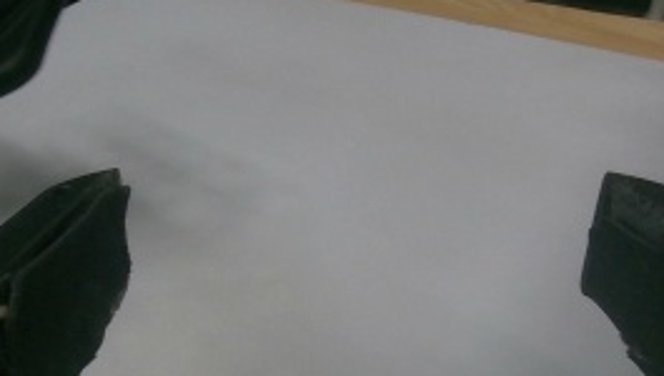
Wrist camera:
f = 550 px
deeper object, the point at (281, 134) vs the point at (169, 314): The point at (281, 134).
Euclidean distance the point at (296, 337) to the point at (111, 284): 0.165 m.
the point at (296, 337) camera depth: 0.241 m.
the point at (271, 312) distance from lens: 0.253 m.
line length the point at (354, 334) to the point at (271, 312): 0.040 m.
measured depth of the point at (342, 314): 0.248 m.
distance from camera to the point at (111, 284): 0.085 m.
